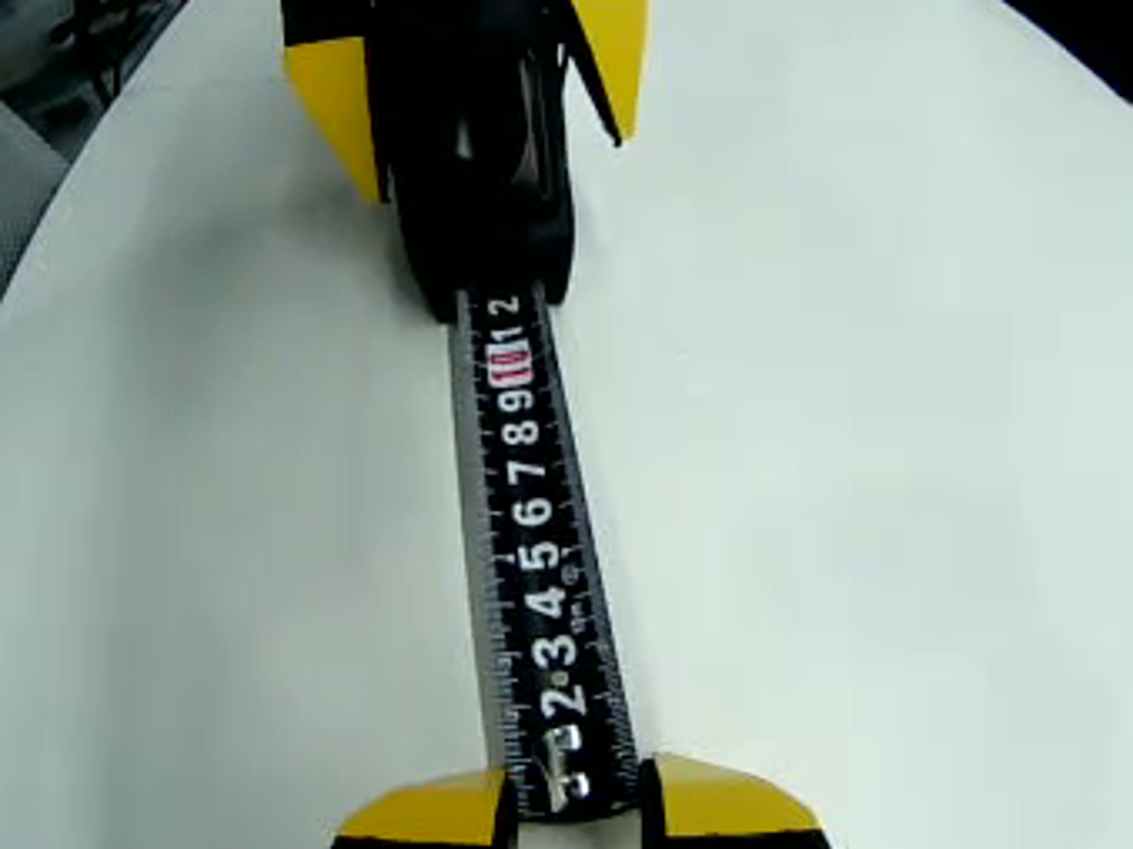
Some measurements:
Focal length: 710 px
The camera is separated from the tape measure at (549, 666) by 13 cm.
